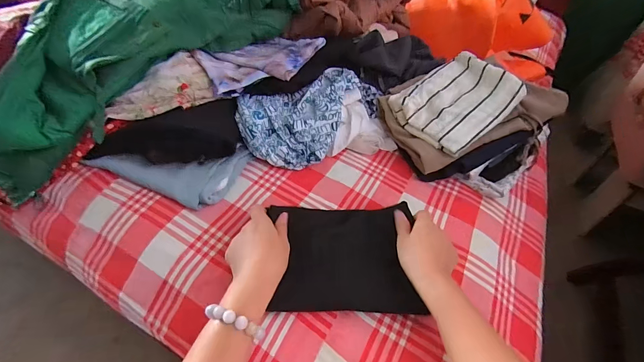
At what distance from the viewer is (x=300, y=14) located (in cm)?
70.3

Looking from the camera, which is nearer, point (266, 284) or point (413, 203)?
point (266, 284)

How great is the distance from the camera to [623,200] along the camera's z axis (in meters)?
1.159

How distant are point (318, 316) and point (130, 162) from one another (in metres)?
0.397

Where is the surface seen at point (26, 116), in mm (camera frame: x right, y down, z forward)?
(-450, -98, 494)

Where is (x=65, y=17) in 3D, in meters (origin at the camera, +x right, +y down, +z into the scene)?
(-0.476, -0.303, 0.599)

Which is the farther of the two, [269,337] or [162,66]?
[162,66]

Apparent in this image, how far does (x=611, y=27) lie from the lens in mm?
1563

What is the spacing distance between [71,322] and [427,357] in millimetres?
878

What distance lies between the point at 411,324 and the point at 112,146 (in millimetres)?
537

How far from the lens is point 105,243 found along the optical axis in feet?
1.609

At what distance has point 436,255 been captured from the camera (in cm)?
41.9

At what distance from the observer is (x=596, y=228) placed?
1.245 metres

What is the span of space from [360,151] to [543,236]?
385 mm

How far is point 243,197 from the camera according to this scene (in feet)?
1.784

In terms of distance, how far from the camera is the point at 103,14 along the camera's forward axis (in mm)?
568

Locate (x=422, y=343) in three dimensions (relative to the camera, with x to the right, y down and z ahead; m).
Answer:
(0.125, 0.204, 0.405)

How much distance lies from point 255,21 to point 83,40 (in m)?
0.299

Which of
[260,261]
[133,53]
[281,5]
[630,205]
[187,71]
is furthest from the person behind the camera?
[630,205]

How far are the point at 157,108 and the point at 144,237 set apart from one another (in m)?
0.218

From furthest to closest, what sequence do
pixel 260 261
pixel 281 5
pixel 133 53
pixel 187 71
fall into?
1. pixel 281 5
2. pixel 187 71
3. pixel 133 53
4. pixel 260 261

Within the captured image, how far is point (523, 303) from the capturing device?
0.511 metres

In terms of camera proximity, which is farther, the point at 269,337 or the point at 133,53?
the point at 133,53
